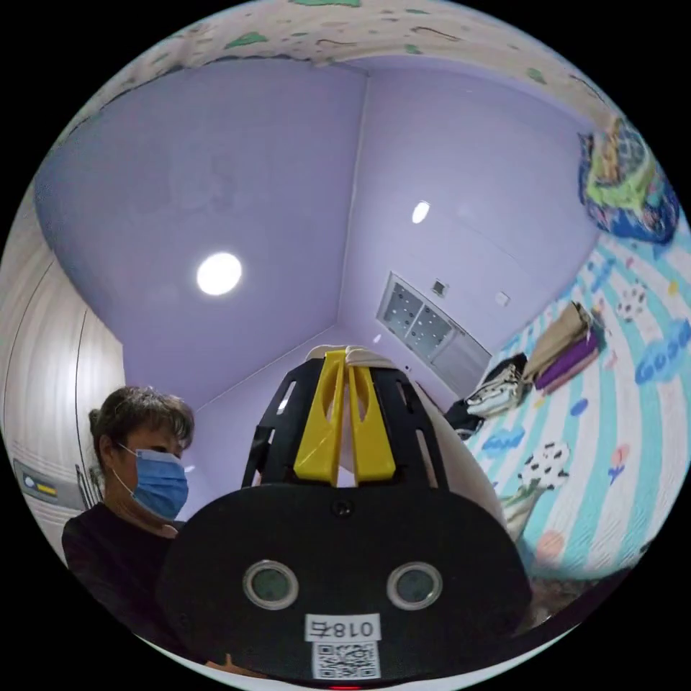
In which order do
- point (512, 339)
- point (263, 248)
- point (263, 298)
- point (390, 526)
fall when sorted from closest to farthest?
point (390, 526) → point (512, 339) → point (263, 248) → point (263, 298)

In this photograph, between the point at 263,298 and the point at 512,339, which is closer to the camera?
the point at 512,339

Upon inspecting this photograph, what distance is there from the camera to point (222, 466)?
2.158 meters

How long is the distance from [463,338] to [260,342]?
98.07 inches

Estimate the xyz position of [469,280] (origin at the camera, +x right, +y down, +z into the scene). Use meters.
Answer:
(1.073, -0.610, 1.489)

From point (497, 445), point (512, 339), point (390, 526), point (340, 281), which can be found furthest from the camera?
point (340, 281)

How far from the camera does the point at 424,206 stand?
1395 mm

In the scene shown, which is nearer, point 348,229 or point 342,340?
point 348,229

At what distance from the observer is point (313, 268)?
2380 millimetres

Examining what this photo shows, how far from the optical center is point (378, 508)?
4.4cm

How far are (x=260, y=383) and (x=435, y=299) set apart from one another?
258.7 cm

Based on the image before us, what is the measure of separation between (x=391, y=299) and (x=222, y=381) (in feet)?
8.410

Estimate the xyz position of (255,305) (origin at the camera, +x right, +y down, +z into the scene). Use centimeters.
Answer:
(-102.8, -52.9, 217.8)

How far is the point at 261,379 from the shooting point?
291.4 cm

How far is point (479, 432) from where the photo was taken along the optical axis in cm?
83.7

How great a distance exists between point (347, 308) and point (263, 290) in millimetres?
1468

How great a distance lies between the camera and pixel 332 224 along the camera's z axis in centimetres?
206.5

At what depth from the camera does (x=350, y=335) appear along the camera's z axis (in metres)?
3.515

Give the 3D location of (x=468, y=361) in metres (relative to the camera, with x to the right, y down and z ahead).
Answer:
(1.332, 0.110, 1.953)

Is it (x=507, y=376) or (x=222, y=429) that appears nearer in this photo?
(x=507, y=376)

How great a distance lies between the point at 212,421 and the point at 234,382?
0.673 metres

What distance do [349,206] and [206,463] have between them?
3765mm

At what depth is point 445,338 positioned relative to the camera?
2052 millimetres
